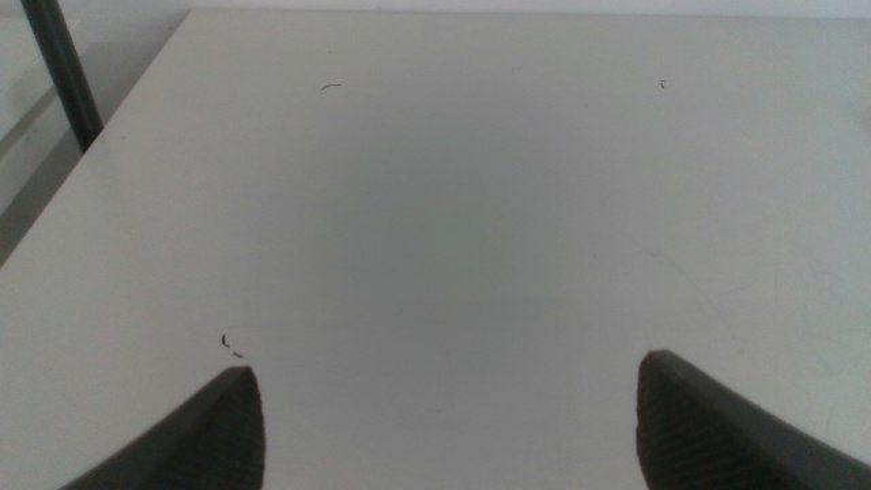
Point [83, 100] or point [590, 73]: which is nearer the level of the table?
Point [590, 73].
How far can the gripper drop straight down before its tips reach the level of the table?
11.4 centimetres.
